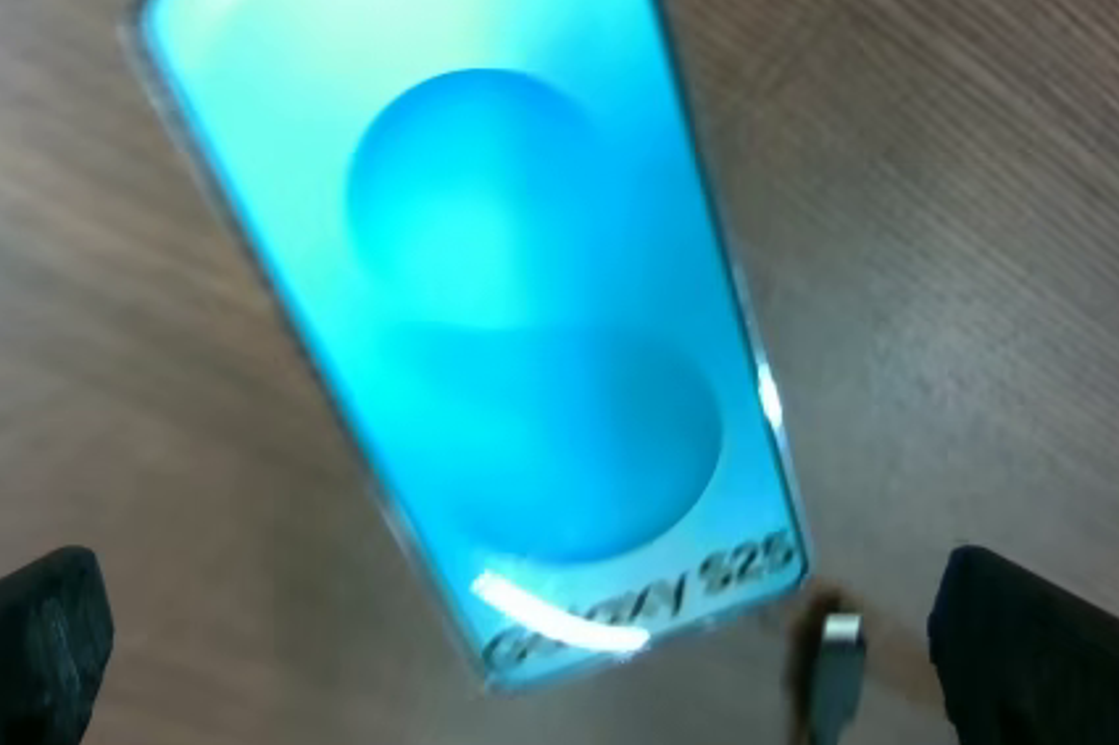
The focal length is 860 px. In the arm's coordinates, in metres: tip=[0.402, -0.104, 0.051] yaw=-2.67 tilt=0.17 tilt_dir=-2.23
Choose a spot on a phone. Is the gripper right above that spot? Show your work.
Phone: at (406, 48)
Going straight down, the gripper lands at: (476, 388)
Error right in the image ≈ -0.009 m
Error up in the image ≈ 0.054 m
Image right, in the arm's axes = (cos(yaw), sin(yaw)) = (cos(-2.67), sin(-2.67)) = (-0.891, -0.454)
Image up, in the arm's axes = (-sin(yaw), cos(yaw)) = (0.454, -0.891)
Move = error right * image right + error up * image up = -0.009 * (-0.891, -0.454) + 0.054 * (0.454, -0.891) = (0.033, -0.044) m
Target = tip + move = (0.402, -0.104) + (0.033, -0.044) = (0.435, -0.148) m
Length of the move = sqrt(0.033^2 + (-0.044)^2) = 0.055 m
Lined up (within 0.02 m)? 0.055 >= 0.02, so no
